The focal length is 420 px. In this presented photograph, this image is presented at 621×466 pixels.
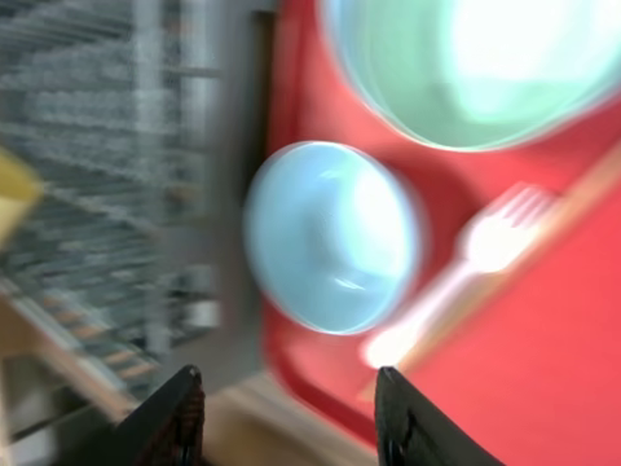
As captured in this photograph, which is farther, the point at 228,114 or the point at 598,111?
the point at 228,114

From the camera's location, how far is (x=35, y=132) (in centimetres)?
55.3

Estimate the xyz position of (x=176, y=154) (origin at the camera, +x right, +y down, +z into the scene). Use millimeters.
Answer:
(-91, -53, 280)

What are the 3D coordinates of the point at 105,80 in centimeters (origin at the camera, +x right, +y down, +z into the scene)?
(-22.3, -16.5, 44.1)

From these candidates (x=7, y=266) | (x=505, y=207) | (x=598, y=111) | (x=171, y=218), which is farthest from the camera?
(x=7, y=266)

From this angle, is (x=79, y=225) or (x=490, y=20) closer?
(x=490, y=20)

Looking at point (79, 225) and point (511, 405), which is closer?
point (511, 405)

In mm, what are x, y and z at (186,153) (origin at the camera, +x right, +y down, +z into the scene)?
(-87, -55, 288)

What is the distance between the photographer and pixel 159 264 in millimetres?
286

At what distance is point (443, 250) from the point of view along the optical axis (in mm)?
259

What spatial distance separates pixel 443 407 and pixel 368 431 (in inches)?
2.55

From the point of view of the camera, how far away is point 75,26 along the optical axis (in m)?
0.43

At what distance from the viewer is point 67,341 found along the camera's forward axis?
0.42 metres

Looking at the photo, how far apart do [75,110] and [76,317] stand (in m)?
0.25

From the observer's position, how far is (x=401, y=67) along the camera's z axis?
249 mm

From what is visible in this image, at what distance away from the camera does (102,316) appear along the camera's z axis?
471 millimetres

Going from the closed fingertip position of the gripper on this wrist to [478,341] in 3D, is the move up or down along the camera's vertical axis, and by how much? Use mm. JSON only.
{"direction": "down", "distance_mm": 30}

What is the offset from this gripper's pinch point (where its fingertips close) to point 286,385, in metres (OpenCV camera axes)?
(-0.015, 0.093, 0.258)

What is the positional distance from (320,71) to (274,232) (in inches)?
4.56

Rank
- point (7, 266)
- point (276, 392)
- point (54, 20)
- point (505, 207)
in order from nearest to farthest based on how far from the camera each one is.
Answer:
point (505, 207) → point (276, 392) → point (54, 20) → point (7, 266)

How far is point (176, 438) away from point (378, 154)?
0.23 metres

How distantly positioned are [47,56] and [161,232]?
0.38m

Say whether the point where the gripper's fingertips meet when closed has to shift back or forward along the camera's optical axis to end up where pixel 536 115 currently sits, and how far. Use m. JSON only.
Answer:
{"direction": "forward", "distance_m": 0.116}

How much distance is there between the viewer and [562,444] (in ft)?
0.78

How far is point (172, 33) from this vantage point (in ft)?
0.84

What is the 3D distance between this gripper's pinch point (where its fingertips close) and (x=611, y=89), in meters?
0.18

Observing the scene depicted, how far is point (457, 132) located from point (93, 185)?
1.403 ft
